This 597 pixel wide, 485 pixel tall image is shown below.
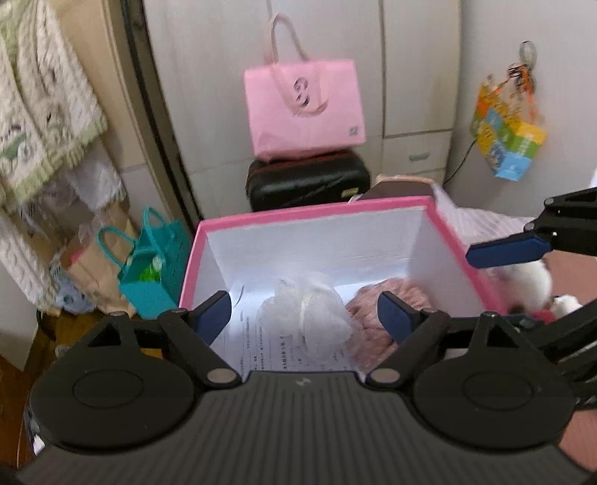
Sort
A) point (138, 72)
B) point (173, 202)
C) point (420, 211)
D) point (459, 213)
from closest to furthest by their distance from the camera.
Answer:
1. point (420, 211)
2. point (459, 213)
3. point (138, 72)
4. point (173, 202)

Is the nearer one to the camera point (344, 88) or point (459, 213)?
point (459, 213)

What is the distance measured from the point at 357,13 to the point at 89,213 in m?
1.21

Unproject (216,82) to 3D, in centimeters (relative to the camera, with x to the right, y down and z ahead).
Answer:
(-24.7, -42.8, 70.2)

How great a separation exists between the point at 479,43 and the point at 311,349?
1.09m

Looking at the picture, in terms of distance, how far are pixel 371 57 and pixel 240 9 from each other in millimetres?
429

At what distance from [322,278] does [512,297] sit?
0.19m

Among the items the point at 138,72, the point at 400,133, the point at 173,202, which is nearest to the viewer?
the point at 138,72

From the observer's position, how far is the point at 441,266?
213 millimetres

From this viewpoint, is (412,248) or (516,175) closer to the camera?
(412,248)

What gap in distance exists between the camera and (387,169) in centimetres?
104.5

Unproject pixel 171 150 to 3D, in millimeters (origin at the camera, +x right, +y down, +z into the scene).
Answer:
(-453, -275, 866)

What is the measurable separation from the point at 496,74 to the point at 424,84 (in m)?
0.28

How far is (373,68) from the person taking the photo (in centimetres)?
77.0

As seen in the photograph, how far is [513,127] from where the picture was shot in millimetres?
543

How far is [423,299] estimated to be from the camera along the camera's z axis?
23.3cm

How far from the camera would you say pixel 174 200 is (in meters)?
1.07

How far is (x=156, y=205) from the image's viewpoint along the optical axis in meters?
1.02

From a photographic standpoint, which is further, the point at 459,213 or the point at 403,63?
the point at 403,63

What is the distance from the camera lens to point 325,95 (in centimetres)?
69.7

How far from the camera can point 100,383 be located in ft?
0.14

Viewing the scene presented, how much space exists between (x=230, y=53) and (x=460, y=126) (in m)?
0.90

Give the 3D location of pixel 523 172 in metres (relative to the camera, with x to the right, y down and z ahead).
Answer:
(0.655, -0.170, 0.616)
